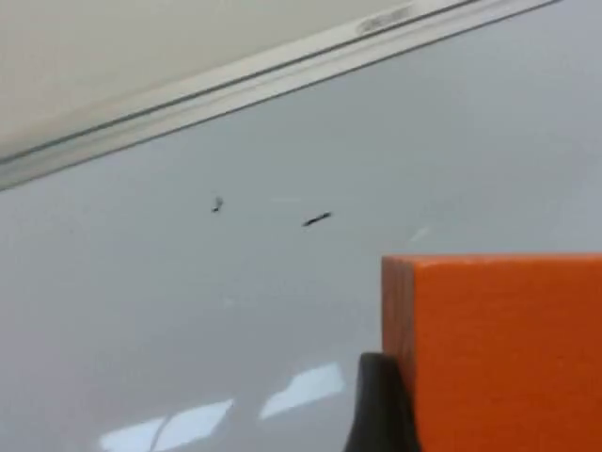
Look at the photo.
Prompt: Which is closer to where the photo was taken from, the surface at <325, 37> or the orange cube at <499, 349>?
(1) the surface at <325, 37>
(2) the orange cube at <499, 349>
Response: (2)

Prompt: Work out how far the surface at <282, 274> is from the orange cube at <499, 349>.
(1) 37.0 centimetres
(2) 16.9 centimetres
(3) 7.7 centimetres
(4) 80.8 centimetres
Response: (2)

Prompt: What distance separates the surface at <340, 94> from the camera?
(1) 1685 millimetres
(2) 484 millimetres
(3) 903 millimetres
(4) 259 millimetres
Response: (4)

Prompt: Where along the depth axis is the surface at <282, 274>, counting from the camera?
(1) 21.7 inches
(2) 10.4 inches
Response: (2)

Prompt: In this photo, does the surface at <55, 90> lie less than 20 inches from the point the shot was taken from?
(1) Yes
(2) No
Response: (1)

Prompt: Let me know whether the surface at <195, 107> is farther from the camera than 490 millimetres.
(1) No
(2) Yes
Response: (1)

